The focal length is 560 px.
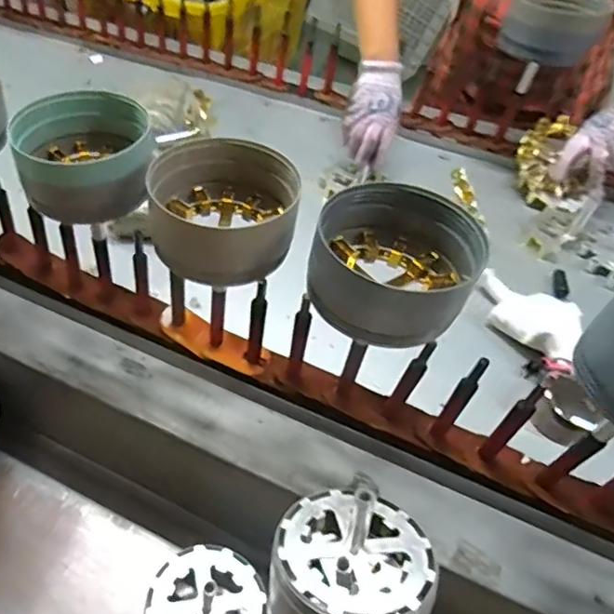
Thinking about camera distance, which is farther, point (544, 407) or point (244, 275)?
point (544, 407)

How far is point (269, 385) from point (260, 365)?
0.085 feet

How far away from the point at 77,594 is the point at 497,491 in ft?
1.61

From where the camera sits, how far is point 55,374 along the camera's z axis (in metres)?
0.60

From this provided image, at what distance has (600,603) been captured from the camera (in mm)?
547

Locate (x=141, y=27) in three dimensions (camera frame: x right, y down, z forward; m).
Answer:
(-0.354, -0.583, 1.179)

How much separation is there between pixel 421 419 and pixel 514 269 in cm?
36.4

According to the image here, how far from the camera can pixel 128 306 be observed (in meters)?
0.67

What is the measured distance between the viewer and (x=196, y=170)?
1.737 ft

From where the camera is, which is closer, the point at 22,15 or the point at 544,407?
the point at 544,407

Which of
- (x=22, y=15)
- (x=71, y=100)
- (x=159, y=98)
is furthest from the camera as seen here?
(x=22, y=15)

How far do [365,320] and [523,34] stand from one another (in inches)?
26.01

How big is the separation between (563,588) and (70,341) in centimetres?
57.6

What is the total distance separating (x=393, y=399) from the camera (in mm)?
613

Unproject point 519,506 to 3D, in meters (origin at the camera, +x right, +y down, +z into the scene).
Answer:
(0.210, 0.206, 0.596)

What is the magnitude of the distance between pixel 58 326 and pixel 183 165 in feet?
0.89

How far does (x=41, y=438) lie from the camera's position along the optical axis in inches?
29.20

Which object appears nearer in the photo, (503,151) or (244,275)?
(244,275)

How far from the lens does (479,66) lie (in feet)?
3.94

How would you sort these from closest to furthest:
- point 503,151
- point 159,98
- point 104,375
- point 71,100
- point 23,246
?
point 71,100 → point 104,375 → point 23,246 → point 159,98 → point 503,151

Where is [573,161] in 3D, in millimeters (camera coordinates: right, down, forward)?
(397, -218, 967)

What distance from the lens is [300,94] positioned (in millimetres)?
1151

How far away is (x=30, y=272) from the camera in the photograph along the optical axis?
686 millimetres
